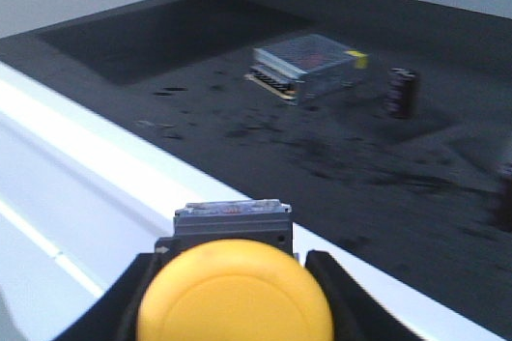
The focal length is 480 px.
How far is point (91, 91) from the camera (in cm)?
62.4
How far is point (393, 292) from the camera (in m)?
0.325
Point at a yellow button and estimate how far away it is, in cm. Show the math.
Position in the image: (236, 330)
Opposite edges: (137, 327), (332, 327)
Span in the image = 332 - 137 = 195 px
Real span ~ 3.6 cm
Depth = focal length * real span / span in the image = 480 * 3.6 / 195 = 8.9 cm
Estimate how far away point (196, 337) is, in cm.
8.9
